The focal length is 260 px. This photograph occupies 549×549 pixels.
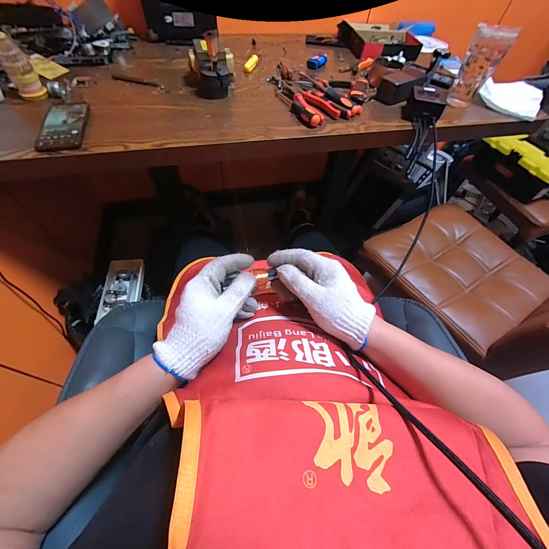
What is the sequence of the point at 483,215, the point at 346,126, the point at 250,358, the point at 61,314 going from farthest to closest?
the point at 483,215
the point at 61,314
the point at 346,126
the point at 250,358

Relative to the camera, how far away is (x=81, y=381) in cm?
40.6

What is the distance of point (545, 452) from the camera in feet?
0.892

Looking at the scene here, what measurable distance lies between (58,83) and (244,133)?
40.2 cm

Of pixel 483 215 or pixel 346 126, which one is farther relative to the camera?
pixel 483 215

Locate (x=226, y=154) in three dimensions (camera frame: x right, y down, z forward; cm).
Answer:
(-21.6, -54.1, 118.7)

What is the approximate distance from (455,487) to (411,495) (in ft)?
0.105

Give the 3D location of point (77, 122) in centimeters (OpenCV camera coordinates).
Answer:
(-37.8, -29.1, 50.2)

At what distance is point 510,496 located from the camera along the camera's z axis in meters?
0.172

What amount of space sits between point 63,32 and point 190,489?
3.395 ft

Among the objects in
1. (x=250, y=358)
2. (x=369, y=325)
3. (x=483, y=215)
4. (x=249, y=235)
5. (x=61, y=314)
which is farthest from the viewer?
(x=483, y=215)

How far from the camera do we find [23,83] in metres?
0.526

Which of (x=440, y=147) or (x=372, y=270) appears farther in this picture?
(x=440, y=147)

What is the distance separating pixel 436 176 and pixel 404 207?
0.201 m

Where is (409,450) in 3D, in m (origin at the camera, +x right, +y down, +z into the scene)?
(0.100, 0.130, 0.194)

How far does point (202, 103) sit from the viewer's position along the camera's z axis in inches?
23.81

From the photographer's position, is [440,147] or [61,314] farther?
[440,147]

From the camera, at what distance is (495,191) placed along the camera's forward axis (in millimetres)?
1003

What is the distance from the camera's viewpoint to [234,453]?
174 millimetres

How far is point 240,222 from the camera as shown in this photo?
50.62 inches

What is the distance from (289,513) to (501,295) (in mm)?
870

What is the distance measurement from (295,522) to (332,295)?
0.675ft

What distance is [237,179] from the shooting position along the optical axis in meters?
1.264
